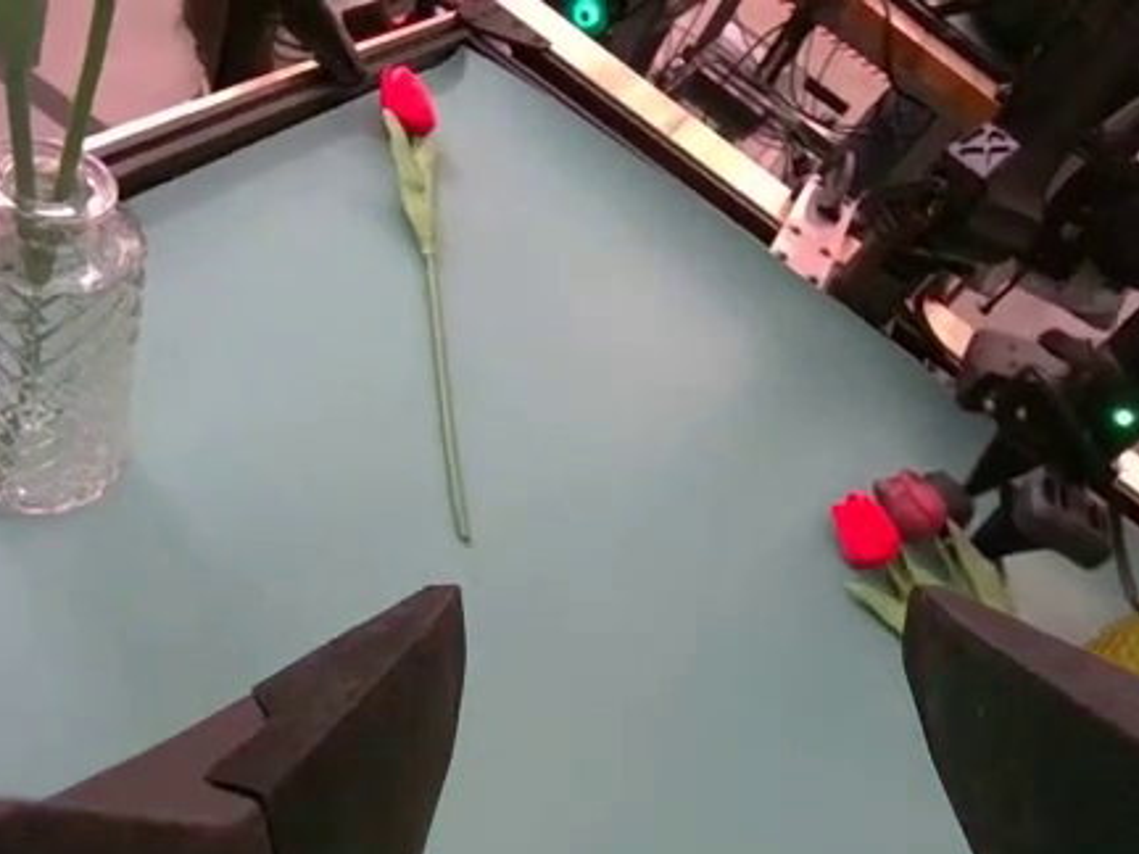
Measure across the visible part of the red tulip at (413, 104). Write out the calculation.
Actual size ~ 4.5 cm
Endpoints: (382, 73), (434, 125)
Size in the image = sqrt((434 - 382)**2 + (125 - 73)**2) = 74 px
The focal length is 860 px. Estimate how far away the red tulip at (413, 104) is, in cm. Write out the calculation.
Distance = focal length * actual size / size in the image = 860 * 4.5 / 74 = 52.3 cm
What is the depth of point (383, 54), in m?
0.58
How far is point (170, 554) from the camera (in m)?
0.33
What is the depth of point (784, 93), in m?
2.65
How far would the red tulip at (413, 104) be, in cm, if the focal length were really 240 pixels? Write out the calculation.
Distance = focal length * actual size / size in the image = 240 * 4.5 / 74 = 14.6 cm
